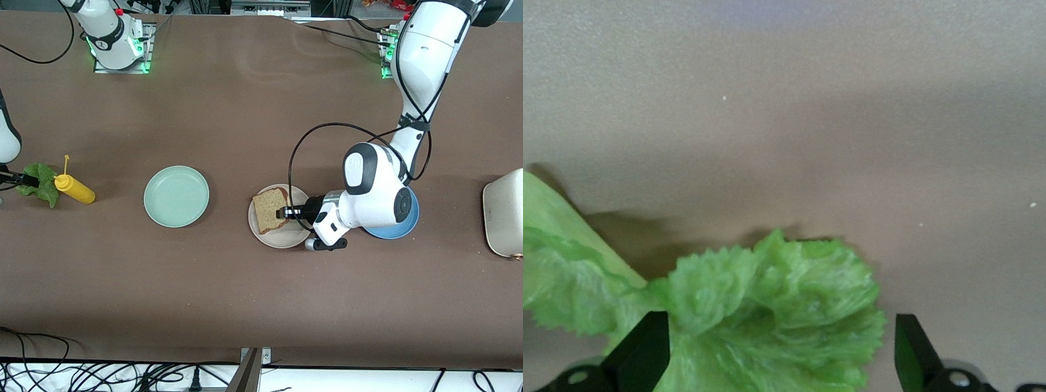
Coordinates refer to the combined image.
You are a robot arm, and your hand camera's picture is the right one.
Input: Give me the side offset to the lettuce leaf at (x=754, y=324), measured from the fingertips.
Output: 1.2 cm to the left to line up with the lettuce leaf at (x=754, y=324).
